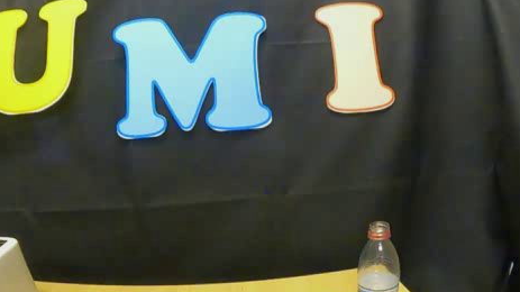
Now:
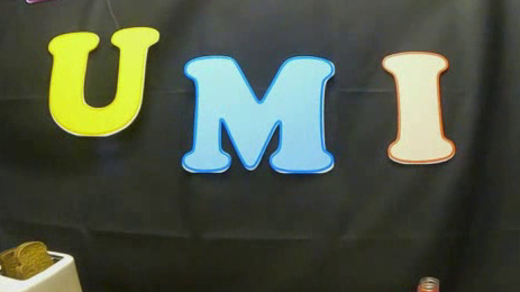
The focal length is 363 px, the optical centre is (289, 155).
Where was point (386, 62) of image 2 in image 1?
[319, 14]
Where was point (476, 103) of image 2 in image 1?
[414, 51]
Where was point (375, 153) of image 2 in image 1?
[313, 104]
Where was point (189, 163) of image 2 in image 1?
[124, 130]
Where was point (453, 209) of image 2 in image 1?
[397, 156]
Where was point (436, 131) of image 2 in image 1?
[374, 79]
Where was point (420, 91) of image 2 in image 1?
[355, 40]
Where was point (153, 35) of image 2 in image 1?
[81, 5]
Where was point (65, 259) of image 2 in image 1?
[9, 243]
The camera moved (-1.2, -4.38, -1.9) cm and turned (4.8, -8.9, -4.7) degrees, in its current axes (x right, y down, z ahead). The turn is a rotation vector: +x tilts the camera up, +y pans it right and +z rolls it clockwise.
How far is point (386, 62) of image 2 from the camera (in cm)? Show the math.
In image 1: (319, 14)
Lens distortion: too large to triangulate
Depth by eye ≈ 81.3 cm
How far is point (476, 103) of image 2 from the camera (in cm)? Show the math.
In image 1: (414, 51)
Lens distortion: too large to triangulate
Depth by eye ≈ 79.9 cm
